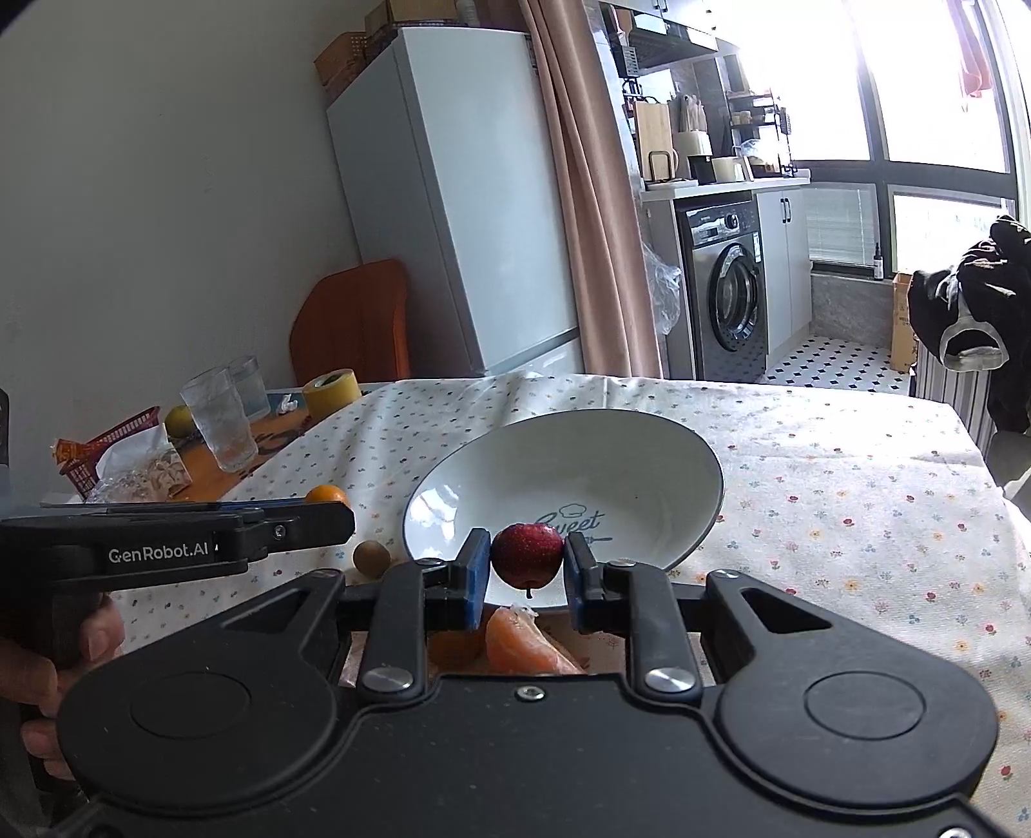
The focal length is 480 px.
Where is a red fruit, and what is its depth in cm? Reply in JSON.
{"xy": [527, 555], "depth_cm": 12.2}
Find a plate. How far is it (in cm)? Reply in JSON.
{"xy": [677, 452], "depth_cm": 32.4}
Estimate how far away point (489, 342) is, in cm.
111.8
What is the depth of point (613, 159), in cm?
113.9
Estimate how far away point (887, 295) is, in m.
1.901
